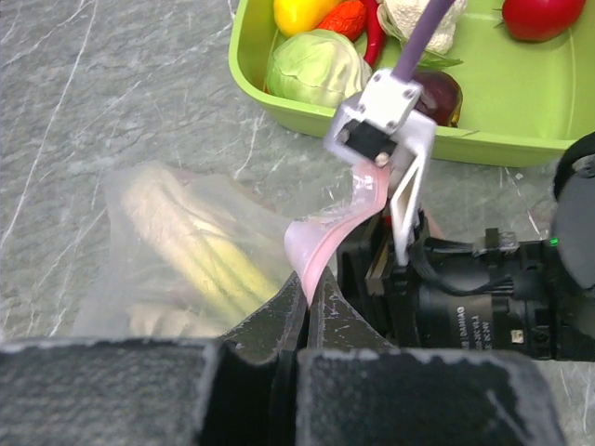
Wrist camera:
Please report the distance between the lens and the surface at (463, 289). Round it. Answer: 17 cm
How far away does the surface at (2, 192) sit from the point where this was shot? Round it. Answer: 44 cm
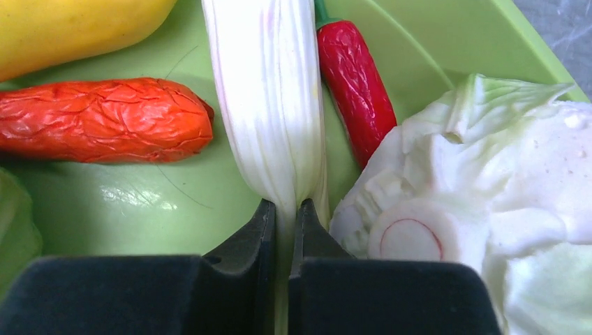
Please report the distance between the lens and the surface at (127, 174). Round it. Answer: 14 cm
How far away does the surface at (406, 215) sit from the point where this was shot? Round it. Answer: 10 cm
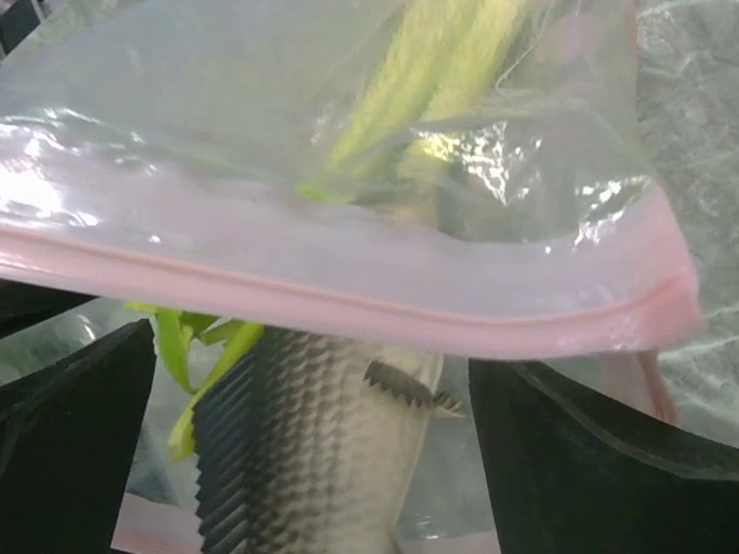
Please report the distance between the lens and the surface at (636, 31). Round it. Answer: 27 cm
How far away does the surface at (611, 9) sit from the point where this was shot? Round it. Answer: 27 cm
